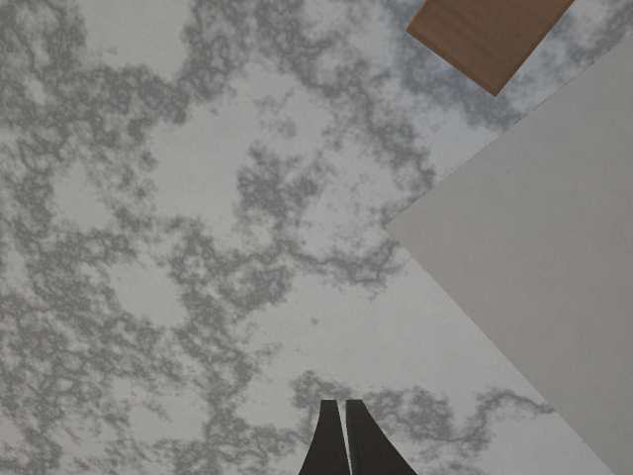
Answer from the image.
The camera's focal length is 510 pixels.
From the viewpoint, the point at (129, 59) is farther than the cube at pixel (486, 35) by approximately 4.5 cm.
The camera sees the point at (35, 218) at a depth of 19.6 cm.
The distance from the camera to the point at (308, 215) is 17.7 cm.
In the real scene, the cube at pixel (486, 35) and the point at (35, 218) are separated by 17.0 cm, point to point.
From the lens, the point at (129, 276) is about 20.0 cm away.
